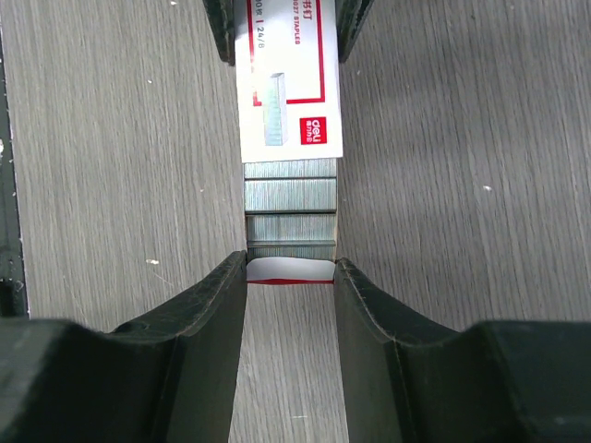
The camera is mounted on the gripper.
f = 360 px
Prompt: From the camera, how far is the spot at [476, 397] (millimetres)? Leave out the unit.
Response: 37

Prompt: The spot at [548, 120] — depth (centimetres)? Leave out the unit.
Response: 18

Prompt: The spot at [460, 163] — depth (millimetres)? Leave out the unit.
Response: 187

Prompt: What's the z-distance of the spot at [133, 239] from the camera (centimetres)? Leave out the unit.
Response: 22

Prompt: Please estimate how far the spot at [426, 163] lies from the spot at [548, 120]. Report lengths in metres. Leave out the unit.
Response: 0.06

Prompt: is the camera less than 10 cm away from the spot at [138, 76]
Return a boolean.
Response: False

